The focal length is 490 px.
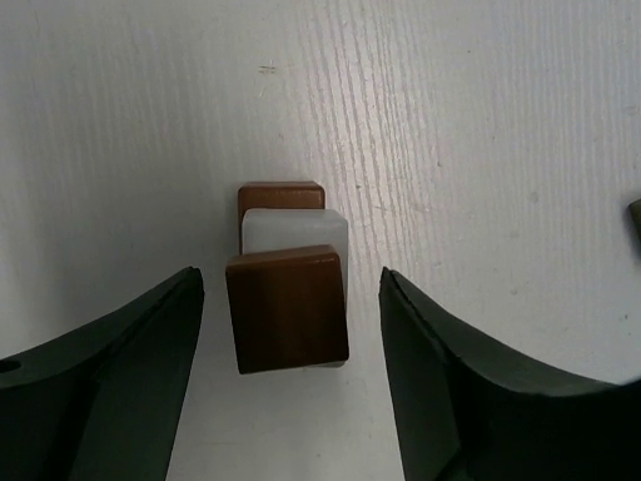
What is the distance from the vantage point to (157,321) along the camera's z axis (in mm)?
109

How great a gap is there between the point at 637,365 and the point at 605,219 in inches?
2.76

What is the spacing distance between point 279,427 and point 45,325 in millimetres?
105

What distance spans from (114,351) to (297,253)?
0.06 metres

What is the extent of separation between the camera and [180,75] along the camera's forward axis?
184 mm

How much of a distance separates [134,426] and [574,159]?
19.3 centimetres

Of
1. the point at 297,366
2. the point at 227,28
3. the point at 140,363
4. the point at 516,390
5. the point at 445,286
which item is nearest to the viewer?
the point at 516,390

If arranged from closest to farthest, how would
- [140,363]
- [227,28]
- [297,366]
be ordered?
[140,363], [297,366], [227,28]

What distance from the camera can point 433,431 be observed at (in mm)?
89

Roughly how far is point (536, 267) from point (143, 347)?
17.0cm

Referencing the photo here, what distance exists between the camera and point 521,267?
0.692ft

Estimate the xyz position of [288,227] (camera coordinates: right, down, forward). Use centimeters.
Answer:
(-0.9, -0.4, 13.8)

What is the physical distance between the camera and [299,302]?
0.13 meters

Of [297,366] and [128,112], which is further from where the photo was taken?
[128,112]

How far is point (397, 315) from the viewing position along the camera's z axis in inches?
4.95

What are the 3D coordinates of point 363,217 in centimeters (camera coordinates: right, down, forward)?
(1.7, -0.9, 20.0)

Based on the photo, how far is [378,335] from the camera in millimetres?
209

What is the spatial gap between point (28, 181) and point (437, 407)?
17.2 centimetres

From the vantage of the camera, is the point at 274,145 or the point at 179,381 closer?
the point at 179,381

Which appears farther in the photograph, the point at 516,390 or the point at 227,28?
the point at 227,28

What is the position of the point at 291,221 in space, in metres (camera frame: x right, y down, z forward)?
(-0.008, -0.006, 0.139)

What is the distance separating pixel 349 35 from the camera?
188 mm

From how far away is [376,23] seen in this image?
0.19 meters
